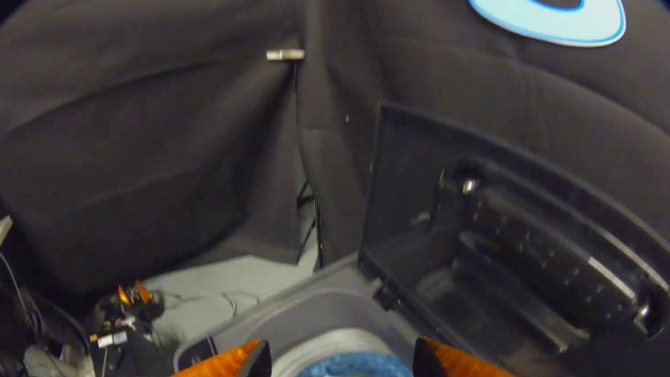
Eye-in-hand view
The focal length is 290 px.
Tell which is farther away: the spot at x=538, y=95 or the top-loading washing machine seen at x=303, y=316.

the spot at x=538, y=95

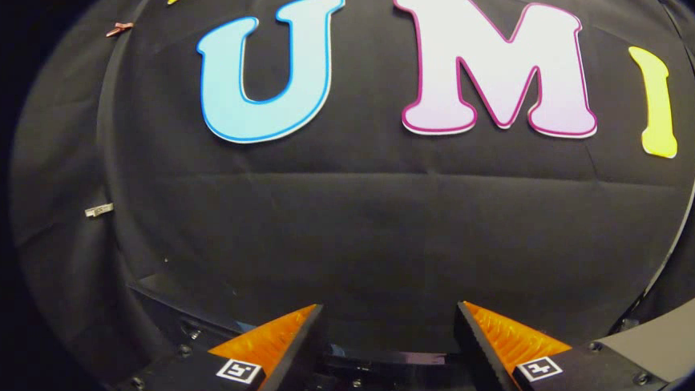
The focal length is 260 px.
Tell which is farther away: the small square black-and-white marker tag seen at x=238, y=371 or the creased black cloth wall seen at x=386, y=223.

the creased black cloth wall

